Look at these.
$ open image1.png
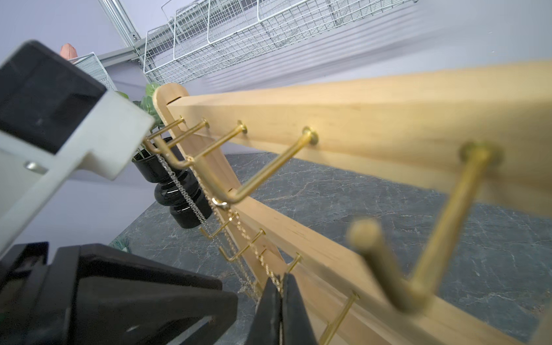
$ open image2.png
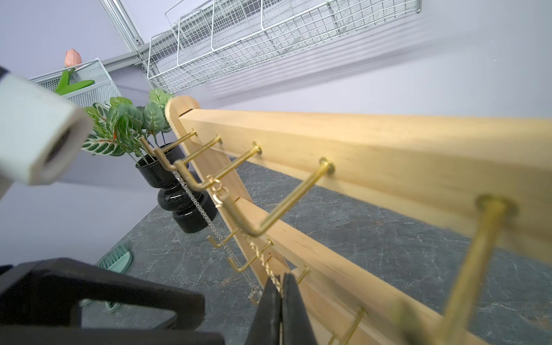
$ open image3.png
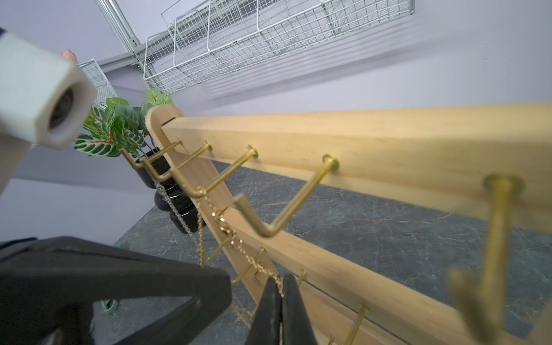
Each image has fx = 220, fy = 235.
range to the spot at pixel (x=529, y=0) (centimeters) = 31.3
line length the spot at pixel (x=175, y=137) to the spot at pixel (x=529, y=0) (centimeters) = 52.1
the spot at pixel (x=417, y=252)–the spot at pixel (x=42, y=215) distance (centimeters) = 75.8
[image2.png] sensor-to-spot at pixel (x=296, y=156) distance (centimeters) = 8.1
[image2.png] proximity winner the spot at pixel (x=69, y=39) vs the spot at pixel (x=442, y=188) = spot at pixel (x=442, y=188)
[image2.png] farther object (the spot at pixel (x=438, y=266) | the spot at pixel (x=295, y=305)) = spot at pixel (x=438, y=266)
